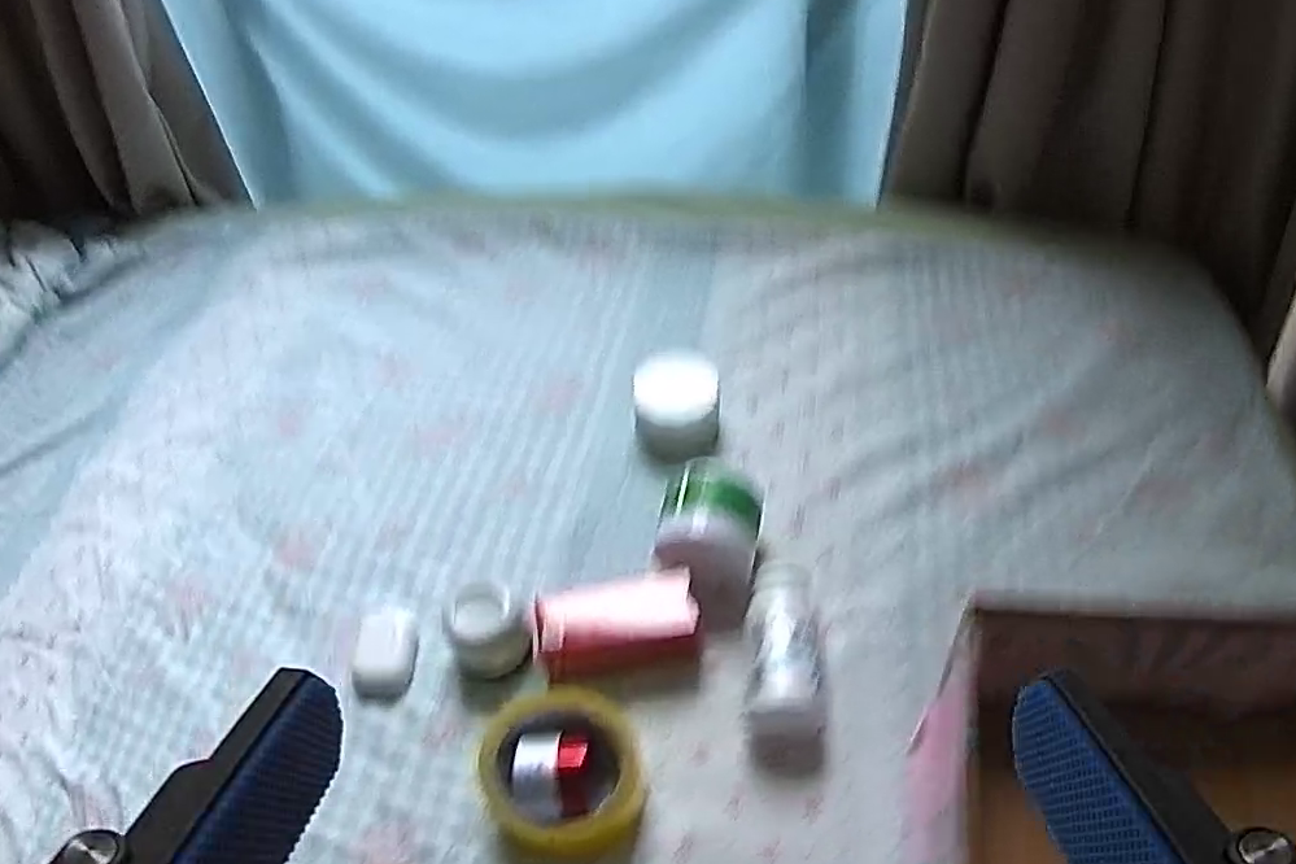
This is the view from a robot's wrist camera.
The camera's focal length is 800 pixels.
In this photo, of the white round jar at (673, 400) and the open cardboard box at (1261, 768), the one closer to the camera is the open cardboard box.
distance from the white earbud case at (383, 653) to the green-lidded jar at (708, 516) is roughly 24.1 centimetres
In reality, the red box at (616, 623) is 5.8 centimetres wide.
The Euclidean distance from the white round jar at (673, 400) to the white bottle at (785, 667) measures 24.5 centimetres.
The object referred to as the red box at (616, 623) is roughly 10.8 centimetres long.
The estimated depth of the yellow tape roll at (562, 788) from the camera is 41.4 centimetres.
